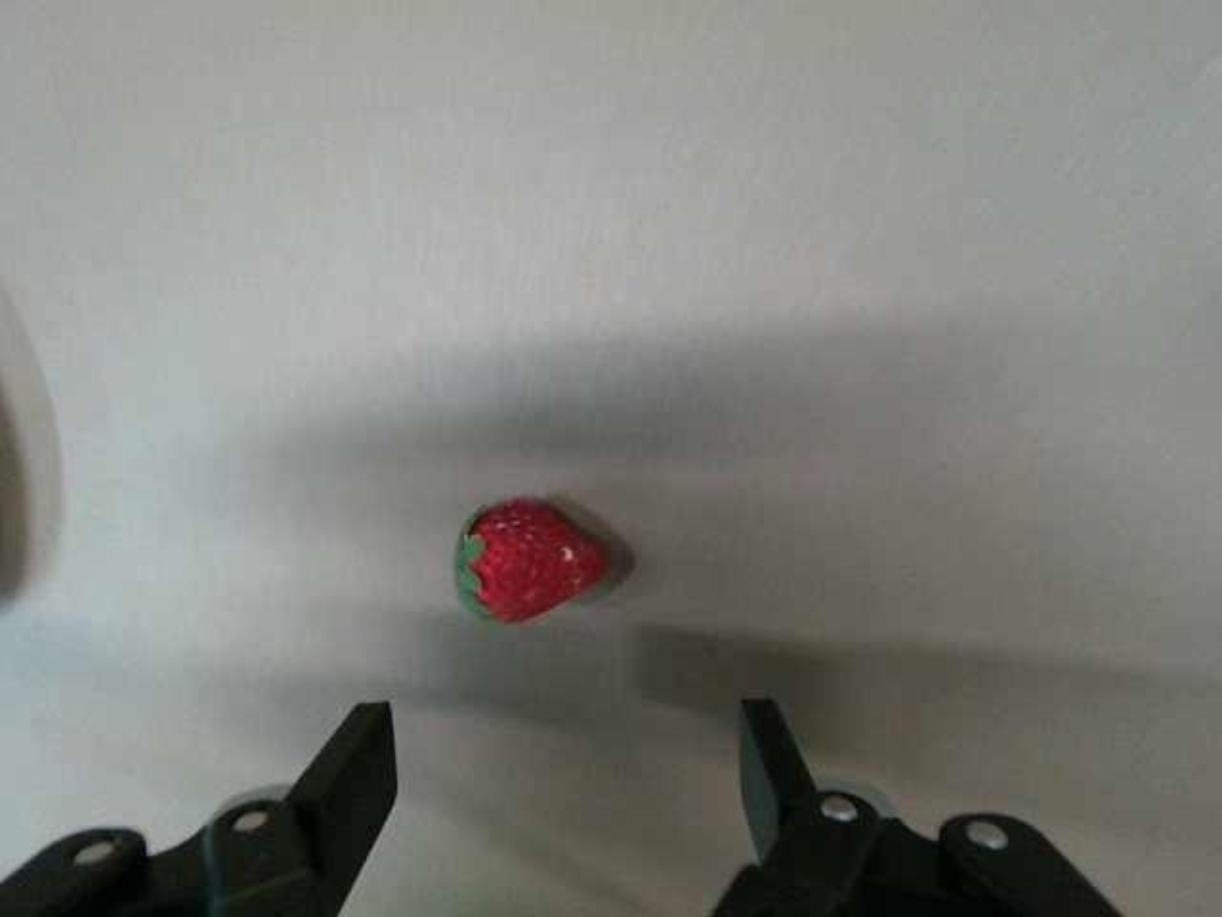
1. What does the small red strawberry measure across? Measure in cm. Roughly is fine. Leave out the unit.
4
